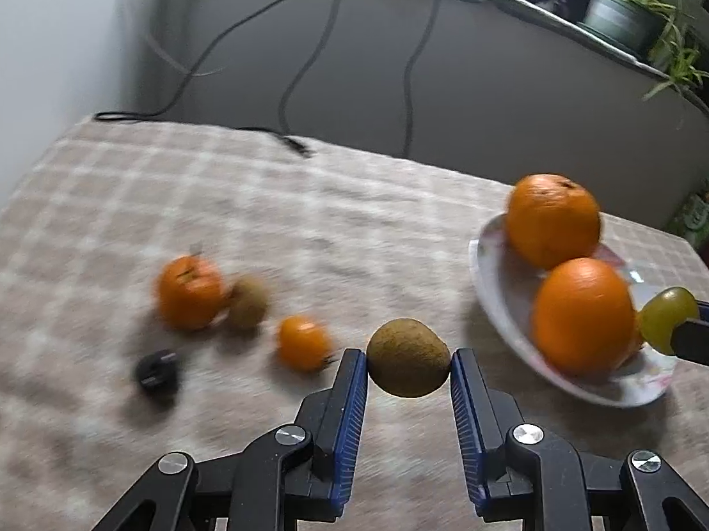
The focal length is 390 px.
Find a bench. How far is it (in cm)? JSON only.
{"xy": [96, 229], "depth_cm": 19.7}
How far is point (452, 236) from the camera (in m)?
0.312
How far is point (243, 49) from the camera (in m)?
0.483
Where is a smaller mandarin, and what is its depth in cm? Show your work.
Pixel: (303, 342)
Opposite edges: (276, 344), (333, 344)
Span in pixels = 333 - 276 = 57 px
True span ≈ 2.8 cm
Depth = focal length × true span / span in pixels = 390 × 2.8 / 57 = 19.2 cm
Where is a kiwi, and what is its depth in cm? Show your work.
Pixel: (409, 357)
Opposite edges: (375, 331), (437, 388)
Span in pixels = √((437 - 375)² + (388 - 331)²) = 84 px
True span ≈ 2.7 cm
Depth = focal length × true span / span in pixels = 390 × 2.7 / 84 = 12.5 cm
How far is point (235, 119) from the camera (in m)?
0.560
